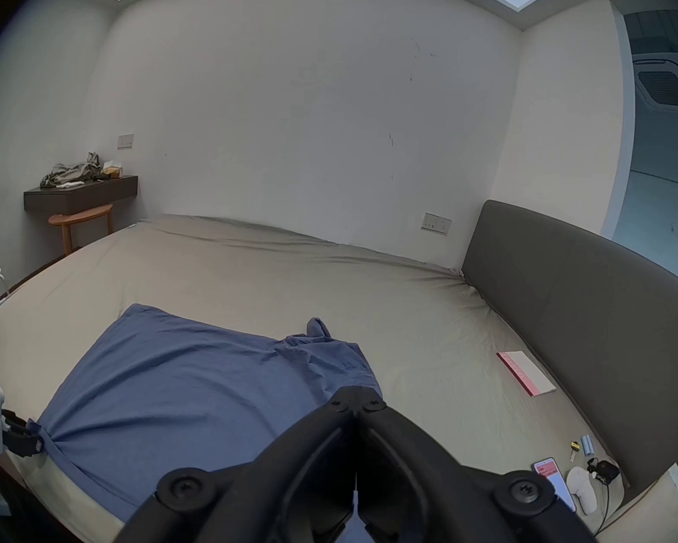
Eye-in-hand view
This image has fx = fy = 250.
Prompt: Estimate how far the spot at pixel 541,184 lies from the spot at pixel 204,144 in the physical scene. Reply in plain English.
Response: The distance is about 1.82 metres.

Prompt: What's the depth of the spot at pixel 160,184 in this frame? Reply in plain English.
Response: Around 1.30 metres.

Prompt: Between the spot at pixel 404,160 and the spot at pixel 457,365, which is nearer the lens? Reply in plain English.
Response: It's the spot at pixel 457,365.

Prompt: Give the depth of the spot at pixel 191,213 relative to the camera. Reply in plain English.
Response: Around 1.38 metres.

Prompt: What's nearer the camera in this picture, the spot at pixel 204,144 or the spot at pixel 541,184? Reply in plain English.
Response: Pretty sure it's the spot at pixel 541,184.

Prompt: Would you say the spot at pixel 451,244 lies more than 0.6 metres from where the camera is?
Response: Yes

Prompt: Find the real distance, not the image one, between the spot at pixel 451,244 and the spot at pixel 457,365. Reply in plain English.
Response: Somewhere around 0.99 metres.

